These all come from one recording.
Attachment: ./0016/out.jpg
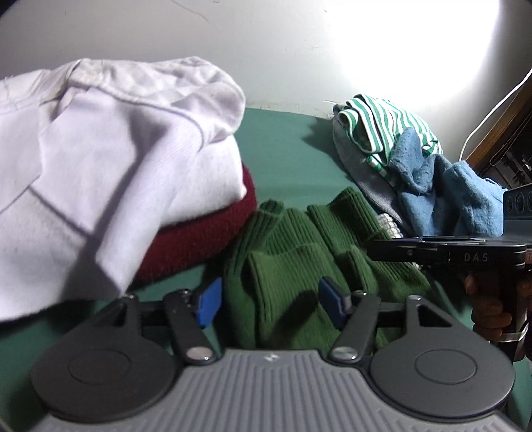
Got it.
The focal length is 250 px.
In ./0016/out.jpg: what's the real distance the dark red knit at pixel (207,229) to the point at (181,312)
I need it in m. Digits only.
0.069
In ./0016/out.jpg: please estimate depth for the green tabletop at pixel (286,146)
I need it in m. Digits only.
0.310
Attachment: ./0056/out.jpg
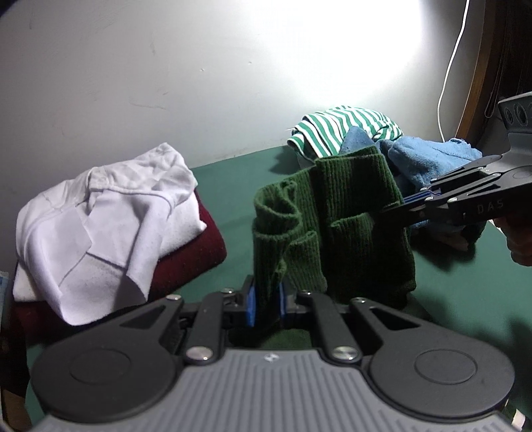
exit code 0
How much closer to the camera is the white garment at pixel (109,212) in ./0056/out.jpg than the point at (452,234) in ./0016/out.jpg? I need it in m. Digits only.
0.039
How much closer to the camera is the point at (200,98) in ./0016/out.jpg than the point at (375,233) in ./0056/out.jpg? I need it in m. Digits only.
0.057
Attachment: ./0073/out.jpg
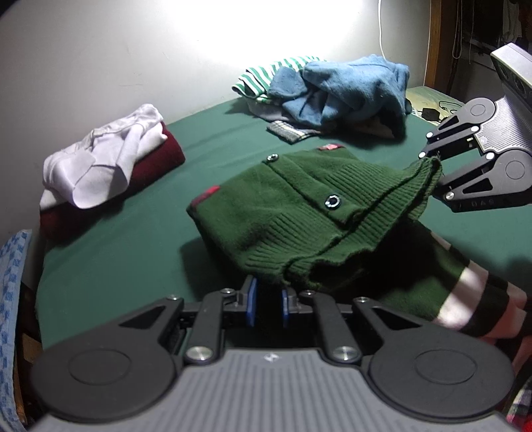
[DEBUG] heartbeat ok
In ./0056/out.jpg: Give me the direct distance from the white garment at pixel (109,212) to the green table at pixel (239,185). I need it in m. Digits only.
0.216
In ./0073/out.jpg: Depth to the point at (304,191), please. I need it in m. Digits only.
0.190
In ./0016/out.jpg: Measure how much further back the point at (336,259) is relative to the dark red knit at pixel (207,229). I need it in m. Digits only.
0.049
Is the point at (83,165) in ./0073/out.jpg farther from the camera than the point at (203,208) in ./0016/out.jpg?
yes
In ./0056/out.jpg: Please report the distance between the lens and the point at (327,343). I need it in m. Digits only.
0.064
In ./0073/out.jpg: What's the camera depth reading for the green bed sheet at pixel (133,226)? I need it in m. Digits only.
0.297
